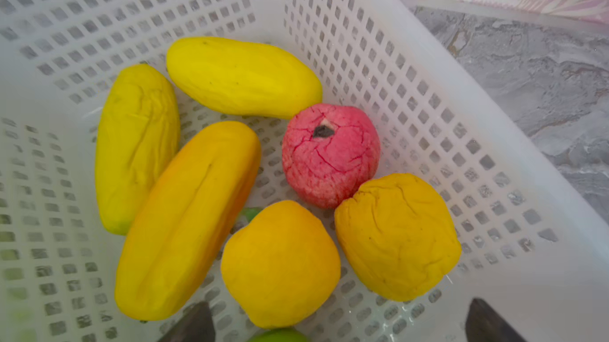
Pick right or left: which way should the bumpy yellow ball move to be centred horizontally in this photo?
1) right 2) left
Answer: 2
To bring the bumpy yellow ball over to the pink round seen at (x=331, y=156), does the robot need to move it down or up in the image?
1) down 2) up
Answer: 2
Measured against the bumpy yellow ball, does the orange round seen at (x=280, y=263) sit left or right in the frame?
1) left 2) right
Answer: 1
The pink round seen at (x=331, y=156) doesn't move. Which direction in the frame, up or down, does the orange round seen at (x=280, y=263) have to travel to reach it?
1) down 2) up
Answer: 2
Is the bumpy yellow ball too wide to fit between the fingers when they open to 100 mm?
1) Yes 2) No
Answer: 2
